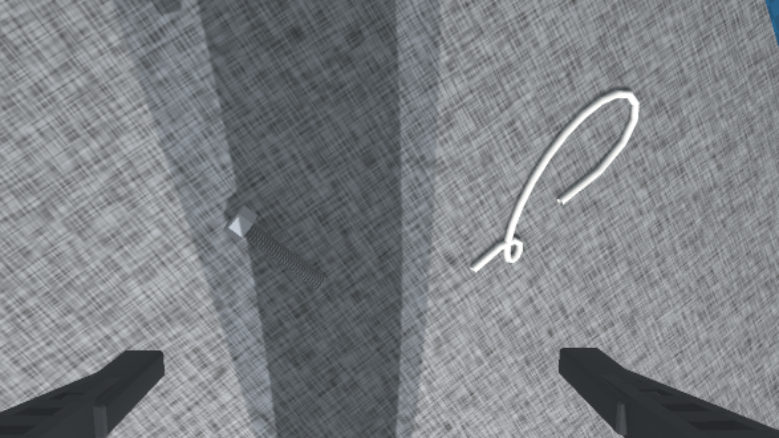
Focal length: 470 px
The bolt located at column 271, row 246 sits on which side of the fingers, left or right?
Easy: left.
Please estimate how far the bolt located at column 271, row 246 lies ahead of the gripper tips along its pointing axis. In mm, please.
Something like 138 mm.
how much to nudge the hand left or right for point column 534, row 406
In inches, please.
About 4.9 in right, I think.
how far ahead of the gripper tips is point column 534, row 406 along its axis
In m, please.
Something like 0.203 m.
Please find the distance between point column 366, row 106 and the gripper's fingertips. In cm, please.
My estimate: 17.9 cm.
